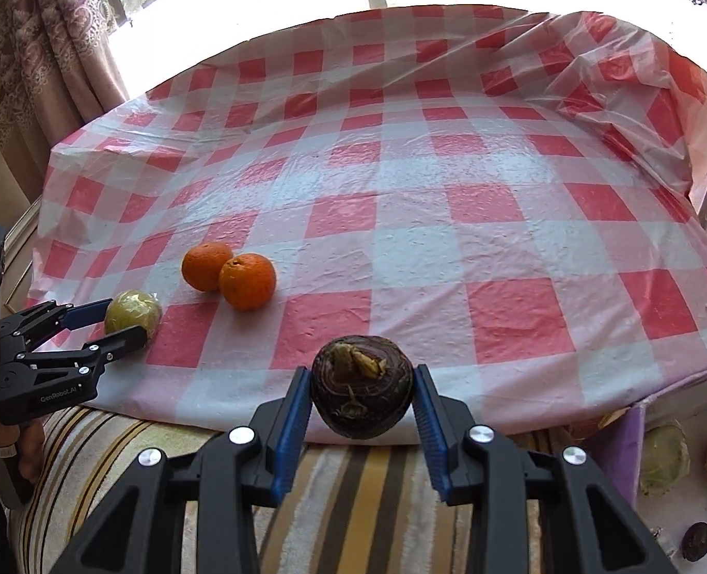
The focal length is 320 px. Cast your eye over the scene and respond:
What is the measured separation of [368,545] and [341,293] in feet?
0.47

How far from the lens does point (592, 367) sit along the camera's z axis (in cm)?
12.9

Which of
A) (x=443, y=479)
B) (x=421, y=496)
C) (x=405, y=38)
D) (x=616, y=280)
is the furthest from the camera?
(x=405, y=38)

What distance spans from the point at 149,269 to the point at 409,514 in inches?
12.34

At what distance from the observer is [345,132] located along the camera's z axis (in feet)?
1.25

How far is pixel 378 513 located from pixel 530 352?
0.11 m

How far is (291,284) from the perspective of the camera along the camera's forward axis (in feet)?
0.71

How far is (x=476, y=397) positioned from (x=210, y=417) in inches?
5.67

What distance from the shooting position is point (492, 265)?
0.19m

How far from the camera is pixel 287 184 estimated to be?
315 millimetres

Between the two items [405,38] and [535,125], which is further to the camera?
[405,38]

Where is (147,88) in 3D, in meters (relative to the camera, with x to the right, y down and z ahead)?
(-0.492, -0.476, 0.529)

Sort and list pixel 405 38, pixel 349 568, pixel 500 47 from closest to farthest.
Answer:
1. pixel 349 568
2. pixel 500 47
3. pixel 405 38

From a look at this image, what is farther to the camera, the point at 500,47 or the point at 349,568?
the point at 500,47

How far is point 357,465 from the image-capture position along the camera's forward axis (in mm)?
131

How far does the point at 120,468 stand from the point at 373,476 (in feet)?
0.49

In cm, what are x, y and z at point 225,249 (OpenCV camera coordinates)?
(-9.4, -2.8, 22.1)

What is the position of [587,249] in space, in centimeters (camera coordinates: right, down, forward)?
(16.4, -2.8, 17.9)

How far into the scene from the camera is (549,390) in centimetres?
12.9

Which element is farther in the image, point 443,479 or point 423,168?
point 423,168

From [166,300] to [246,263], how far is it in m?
0.11

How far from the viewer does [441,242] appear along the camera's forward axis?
0.694ft

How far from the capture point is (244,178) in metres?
0.36
